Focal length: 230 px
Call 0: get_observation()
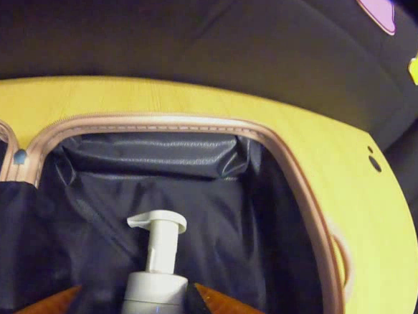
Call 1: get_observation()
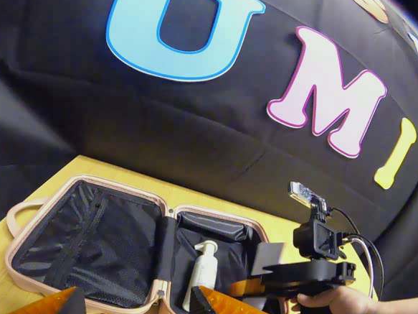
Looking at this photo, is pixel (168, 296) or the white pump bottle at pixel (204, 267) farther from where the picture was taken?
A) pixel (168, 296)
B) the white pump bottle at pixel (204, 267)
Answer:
B
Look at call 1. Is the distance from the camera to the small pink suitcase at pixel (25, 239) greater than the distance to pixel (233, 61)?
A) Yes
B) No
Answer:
B
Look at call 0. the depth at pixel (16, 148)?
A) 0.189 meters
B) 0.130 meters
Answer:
B
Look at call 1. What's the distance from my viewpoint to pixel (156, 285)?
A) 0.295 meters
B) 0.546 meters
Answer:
A
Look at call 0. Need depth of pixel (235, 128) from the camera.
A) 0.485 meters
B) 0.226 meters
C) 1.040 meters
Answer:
B
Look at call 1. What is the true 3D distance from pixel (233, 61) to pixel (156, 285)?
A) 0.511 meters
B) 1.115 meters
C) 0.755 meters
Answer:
A
